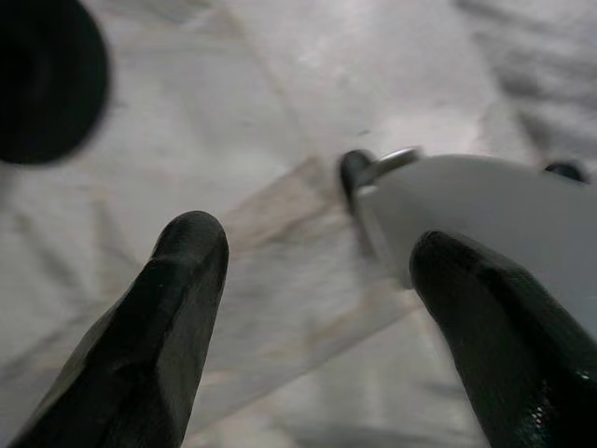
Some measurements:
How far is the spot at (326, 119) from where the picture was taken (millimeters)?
607mm
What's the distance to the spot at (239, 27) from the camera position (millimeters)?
591mm
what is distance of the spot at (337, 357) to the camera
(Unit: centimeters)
68.0cm
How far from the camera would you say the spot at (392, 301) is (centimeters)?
64.8cm
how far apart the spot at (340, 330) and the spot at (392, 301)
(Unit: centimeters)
10.4cm
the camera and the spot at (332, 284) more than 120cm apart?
no
